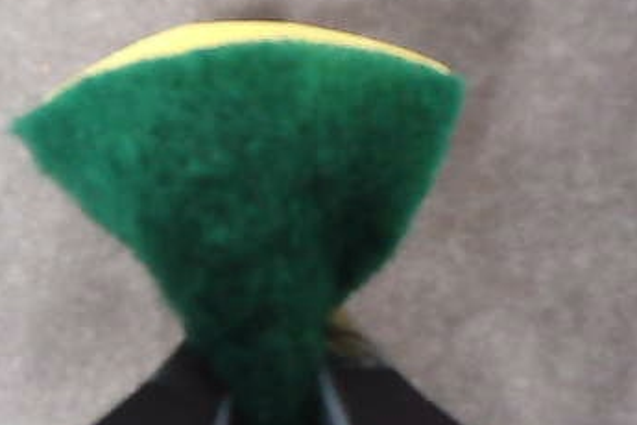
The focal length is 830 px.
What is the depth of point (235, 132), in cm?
10.1
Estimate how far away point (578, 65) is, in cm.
15.1
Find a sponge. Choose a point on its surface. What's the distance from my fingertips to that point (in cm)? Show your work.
Where the fingertips would meet: at (272, 308), depth ≈ 13.4 cm
Sponge: at (261, 157), depth ≈ 10.1 cm
Forward = object depth - fingertip depth = 10.1 - 13.4 = -3.3 cm
Right of the fingertips ≈ -0.1 cm
Down from the fingertips ≈ -2.5 cm
Total distance = √(forward² + right² + down²) = √((-3.3)² + (-0.1)² + (-2.5)²) = 4.1 cm
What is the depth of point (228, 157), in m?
0.100
